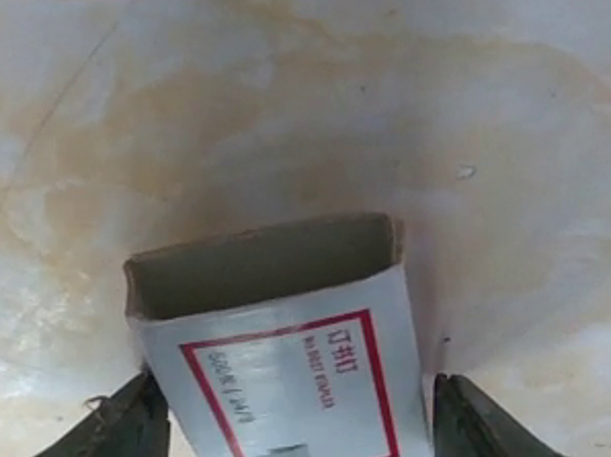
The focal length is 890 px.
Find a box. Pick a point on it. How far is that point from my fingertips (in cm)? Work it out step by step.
Where the fingertips would meet: at (297, 396), depth ≈ 14.9 cm
Box: at (267, 310), depth ≈ 11.9 cm
Forward = object depth - fingertip depth = 11.9 - 14.9 = -3.0 cm
Right of the fingertips ≈ -0.4 cm
Down from the fingertips ≈ -1.5 cm
Total distance = √(forward² + right² + down²) = √((-3.0)² + (-0.4)² + (-1.5)²) = 3.4 cm
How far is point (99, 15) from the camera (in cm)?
10.0
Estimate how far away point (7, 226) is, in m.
0.121
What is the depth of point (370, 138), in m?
0.116
